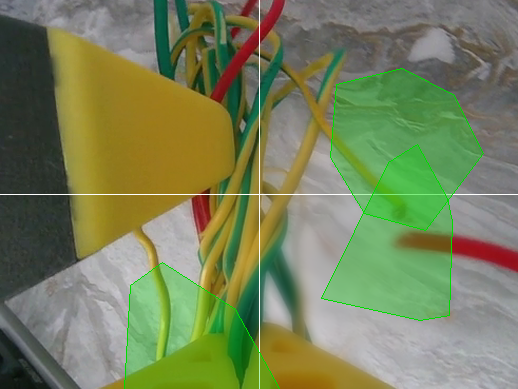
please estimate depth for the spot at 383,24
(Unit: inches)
8.9 inches

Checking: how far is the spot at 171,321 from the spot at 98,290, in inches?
3.7 inches

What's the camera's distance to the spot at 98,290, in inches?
13.2 inches

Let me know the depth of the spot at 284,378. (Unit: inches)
2.8 inches

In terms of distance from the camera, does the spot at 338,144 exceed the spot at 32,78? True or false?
true

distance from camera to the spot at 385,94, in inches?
8.6 inches

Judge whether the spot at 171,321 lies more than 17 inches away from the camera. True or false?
false

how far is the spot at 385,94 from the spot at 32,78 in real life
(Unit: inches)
7.6 inches

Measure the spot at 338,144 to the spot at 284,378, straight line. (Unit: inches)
6.5 inches

